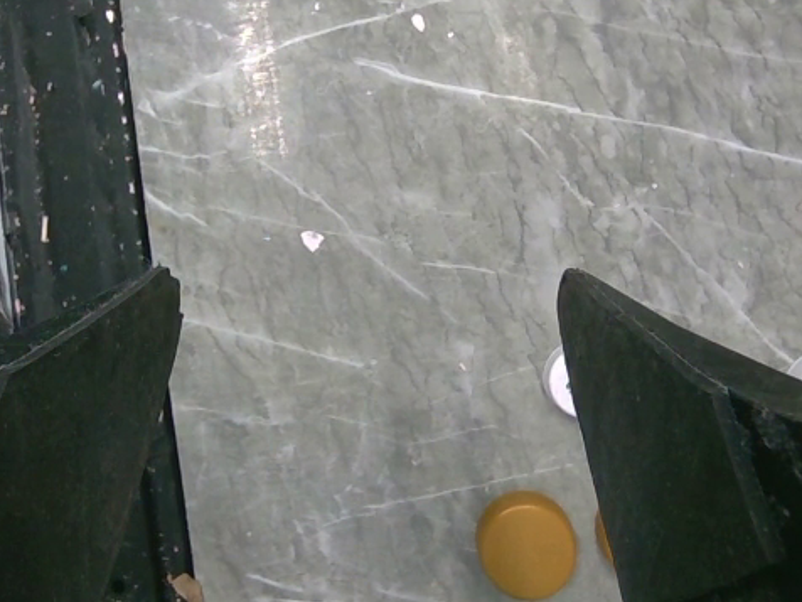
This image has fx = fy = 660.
Give the straight-line distance between the orange cap and the tool tip.
0.176 m
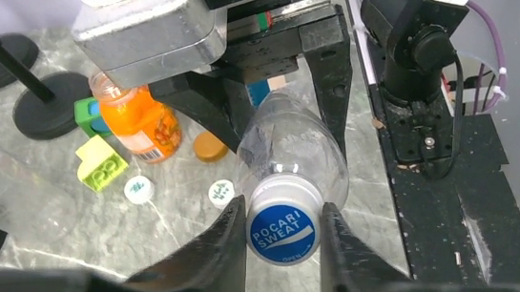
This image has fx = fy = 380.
Give the straight-line distance between the cap seen at x=281, y=233 and the tool tip.
0.013 m
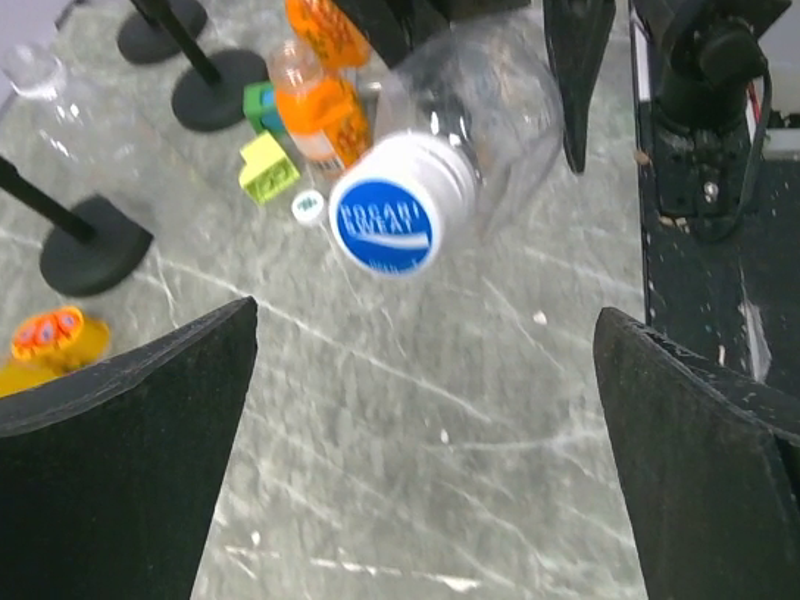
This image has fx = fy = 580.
Give the straight-line distance between the cap seen at x=387, y=222 and the tool tip.
0.030 m
